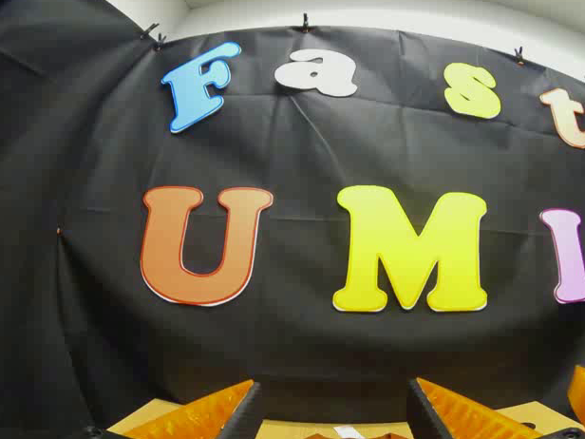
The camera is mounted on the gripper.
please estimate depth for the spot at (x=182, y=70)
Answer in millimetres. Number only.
810
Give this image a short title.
Colorful letters on black cloth
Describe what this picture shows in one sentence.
Large, colorful cutout letters are mounted on a hanging black cloth, with orange gripper fingers and part of a tan surface visible along the bottom edge.
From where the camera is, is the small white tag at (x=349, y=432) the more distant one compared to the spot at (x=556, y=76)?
nope
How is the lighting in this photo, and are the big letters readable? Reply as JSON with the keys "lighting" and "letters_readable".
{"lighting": "bright", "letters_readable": true}
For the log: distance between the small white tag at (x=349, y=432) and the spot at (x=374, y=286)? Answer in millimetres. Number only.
392
